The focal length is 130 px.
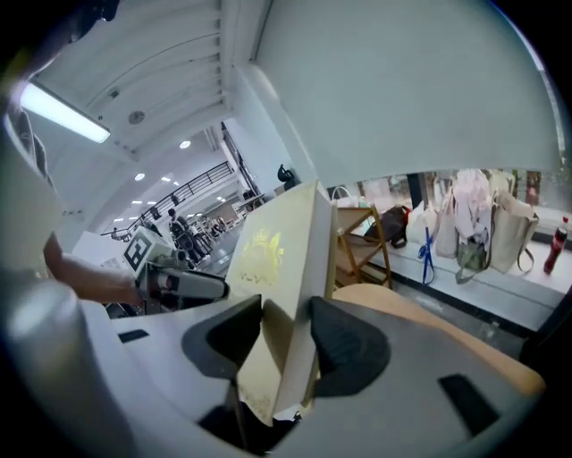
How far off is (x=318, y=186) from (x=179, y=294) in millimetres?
232

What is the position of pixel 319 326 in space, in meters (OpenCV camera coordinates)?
(0.020, 0.064, 0.077)

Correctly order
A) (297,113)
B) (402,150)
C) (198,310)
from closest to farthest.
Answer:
(198,310), (402,150), (297,113)

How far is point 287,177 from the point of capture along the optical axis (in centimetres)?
138.0

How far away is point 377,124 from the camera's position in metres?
0.60

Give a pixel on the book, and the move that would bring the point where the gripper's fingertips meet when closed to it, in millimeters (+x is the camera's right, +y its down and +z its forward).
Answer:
[279, 260], offset (-1, -27, 7)

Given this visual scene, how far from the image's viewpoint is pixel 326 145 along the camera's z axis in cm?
105.9

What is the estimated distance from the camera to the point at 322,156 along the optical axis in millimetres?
1197

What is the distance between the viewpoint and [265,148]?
1.67 metres

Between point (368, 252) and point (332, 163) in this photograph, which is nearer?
point (368, 252)

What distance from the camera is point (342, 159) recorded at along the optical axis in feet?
3.30

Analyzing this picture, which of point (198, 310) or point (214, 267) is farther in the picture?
point (214, 267)

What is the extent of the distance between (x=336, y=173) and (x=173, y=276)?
132.2 centimetres

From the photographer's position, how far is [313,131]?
3.532 ft

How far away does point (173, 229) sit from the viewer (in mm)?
2733

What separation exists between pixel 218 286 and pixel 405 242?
947mm

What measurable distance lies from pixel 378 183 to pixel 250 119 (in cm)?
185.2

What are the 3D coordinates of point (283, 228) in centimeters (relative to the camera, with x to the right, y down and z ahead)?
(-0.5, -0.2, 12.3)
